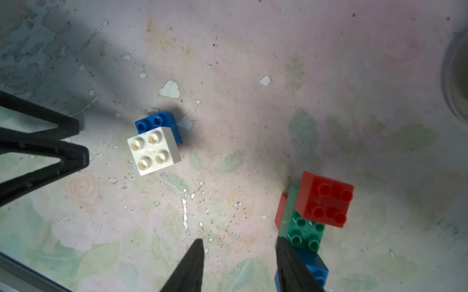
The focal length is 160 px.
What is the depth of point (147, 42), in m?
0.173
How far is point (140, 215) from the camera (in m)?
0.185
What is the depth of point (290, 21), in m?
0.170
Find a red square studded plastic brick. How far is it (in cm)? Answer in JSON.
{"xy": [324, 196], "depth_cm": 11.9}
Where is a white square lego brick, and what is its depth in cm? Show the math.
Location: (153, 146)
Edges: (133, 157), (175, 142)
Apparent size = √((175 − 133)² + (157 − 142)²) = 45 px
Physical size ≈ 3.9 cm
Distance = focal length × physical size / apparent size = 160 × 3.9 / 45 = 13.9 cm
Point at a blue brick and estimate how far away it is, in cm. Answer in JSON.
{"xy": [163, 119], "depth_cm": 16.0}
